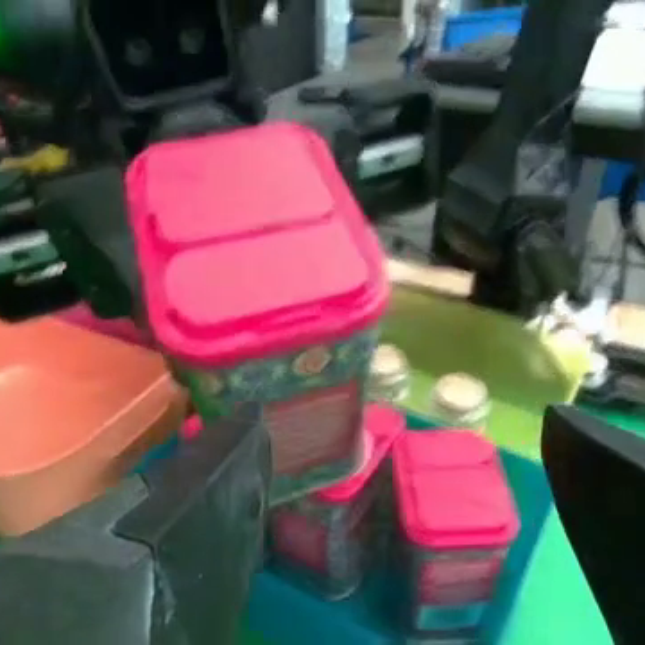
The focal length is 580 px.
Is the orange bin at pixel 4,414 on the left-hand side of the gripper? -> Yes.
Compared with the red-lidded spice tin at pixel 459,518, is the orange bin at pixel 4,414 closer to the camera or farther from it? -> Farther.
Moving the red-lidded spice tin at pixel 459,518 horizontally to reach the orange bin at pixel 4,414: right or left? -> Left.
Is the red spice tin at pixel 255,240 to be moved right or left in the image to line up with the gripper, which stays still? -> Right.
In image coordinates, must the orange bin at pixel 4,414 move up or down to reach the red spice tin at pixel 255,240? -> Up.
